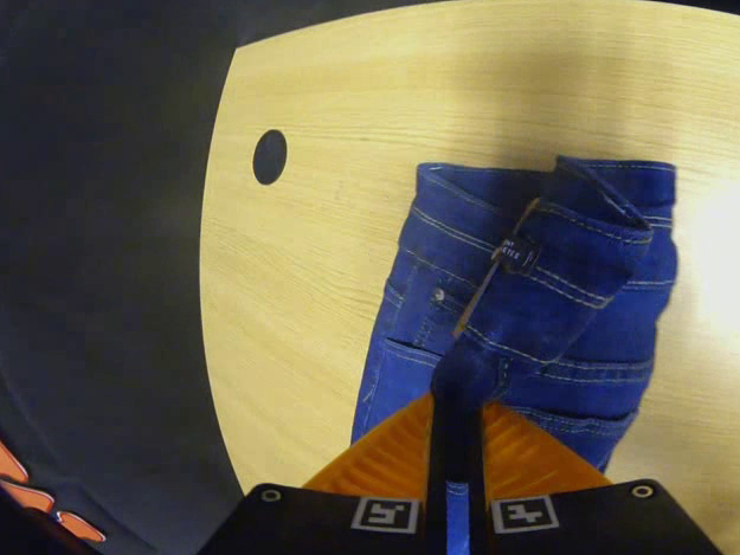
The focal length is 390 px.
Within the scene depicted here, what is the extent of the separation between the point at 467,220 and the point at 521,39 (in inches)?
5.39

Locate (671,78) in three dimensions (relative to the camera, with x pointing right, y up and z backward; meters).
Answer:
(0.153, 0.116, -0.124)

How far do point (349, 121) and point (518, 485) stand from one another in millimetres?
274

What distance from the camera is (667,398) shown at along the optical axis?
0.156m

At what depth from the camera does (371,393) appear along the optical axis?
279 millimetres

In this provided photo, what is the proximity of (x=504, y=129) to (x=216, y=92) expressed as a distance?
32.7 cm

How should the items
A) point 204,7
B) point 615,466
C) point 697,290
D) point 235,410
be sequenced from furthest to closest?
point 235,410 > point 204,7 > point 615,466 > point 697,290

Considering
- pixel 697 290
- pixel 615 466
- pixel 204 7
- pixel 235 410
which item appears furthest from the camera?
pixel 235 410

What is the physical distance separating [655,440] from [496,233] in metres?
0.178

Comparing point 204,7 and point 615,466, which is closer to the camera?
point 615,466

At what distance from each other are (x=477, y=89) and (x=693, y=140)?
134 mm

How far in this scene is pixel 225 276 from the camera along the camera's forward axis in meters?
0.414

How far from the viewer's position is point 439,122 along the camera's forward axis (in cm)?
21.9

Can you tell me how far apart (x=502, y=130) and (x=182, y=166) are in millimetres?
326

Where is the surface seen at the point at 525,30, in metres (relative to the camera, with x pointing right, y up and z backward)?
(0.089, 0.173, -0.173)

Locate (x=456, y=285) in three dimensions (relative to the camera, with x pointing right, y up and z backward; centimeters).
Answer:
(5.0, -0.6, -21.8)

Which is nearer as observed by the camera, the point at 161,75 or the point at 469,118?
the point at 469,118

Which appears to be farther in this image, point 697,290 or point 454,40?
point 454,40

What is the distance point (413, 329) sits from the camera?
24.1 centimetres

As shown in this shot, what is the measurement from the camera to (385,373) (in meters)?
0.261

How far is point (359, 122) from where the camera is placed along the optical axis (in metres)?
0.259

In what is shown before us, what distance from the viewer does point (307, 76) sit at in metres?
0.290

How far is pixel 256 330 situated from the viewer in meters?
0.391
